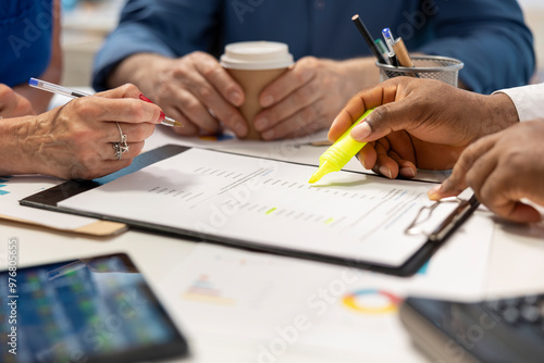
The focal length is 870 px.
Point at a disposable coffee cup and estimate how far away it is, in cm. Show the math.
Pixel: (255, 72)
Opposite edges: (244, 137), (260, 41)
Apparent span = √((260 - 244)² + (137 - 41)²) = 97 px
True span ≈ 9.8 cm
Distance = focal length · true span / apparent span = 870 · 9.8 / 97 = 87.9 cm
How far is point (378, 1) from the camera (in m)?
1.14
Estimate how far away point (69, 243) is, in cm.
64.9
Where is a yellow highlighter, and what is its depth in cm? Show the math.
Pixel: (340, 152)
Opposite edges: (312, 183), (373, 109)
Apparent span = √((373 - 312)² + (183 - 109)²) = 96 px
True span ≈ 8.2 cm
Distance = focal length · true span / apparent span = 870 · 8.2 / 96 = 74.3 cm
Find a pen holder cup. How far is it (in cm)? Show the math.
Pixel: (425, 69)
Opposite edges: (380, 70), (462, 66)
Apparent span = √((462 - 380)² + (70 - 66)²) = 82 px
True span ≈ 7.7 cm
Distance = focal length · true span / apparent span = 870 · 7.7 / 82 = 81.7 cm
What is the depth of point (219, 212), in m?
0.68
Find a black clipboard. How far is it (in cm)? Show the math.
Pixel: (196, 236)
Opposite edges: (23, 200), (434, 249)
Apparent span = √((434 - 23)² + (249 - 200)²) = 414 px
True span ≈ 32.3 cm
Distance = focal length · true span / apparent span = 870 · 32.3 / 414 = 67.9 cm
